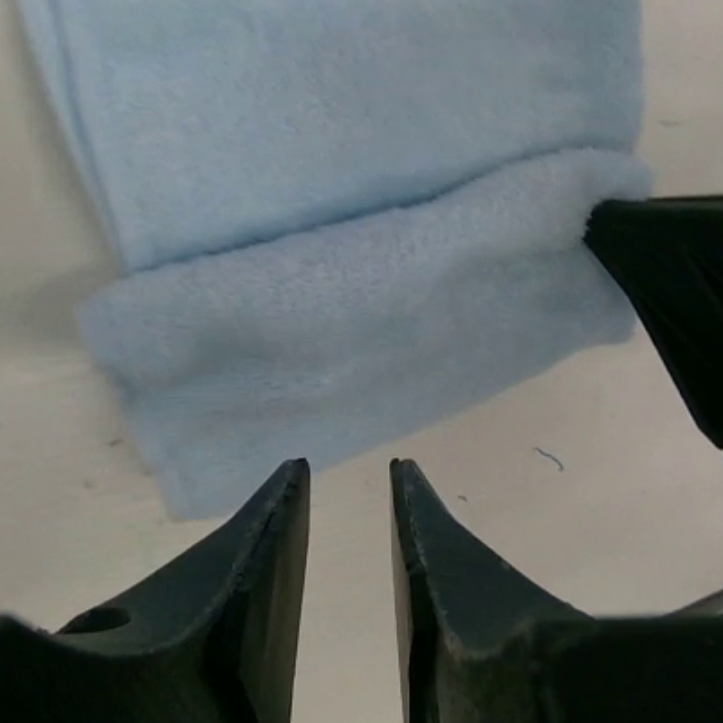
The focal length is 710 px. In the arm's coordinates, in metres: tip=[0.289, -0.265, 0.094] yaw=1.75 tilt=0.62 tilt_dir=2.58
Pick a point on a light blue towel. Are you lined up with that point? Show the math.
Light blue towel: pixel (348, 128)
Going straight down, the gripper lands at: (281, 384)
Gap right in the image: about 0.030 m
Gap up in the image: about 0.062 m
Image right, in the arm's axes = (cos(yaw), sin(yaw)) = (cos(1.75), sin(1.75)) = (-0.178, 0.984)
Image up, in the arm's axes = (-sin(yaw), cos(yaw)) = (-0.984, -0.178)
Move = gap right * image right + gap up * image up = 0.030 * (-0.178, 0.984) + 0.062 * (-0.984, -0.178) = (-0.066, 0.018) m
Target = tip + move = (0.289, -0.265) + (-0.066, 0.018) = (0.223, -0.247) m
Length of the move = sqrt((-0.066)^2 + 0.018^2) = 0.068 m
Lined up (within 0.02 m)? 0.068 >= 0.02, so no
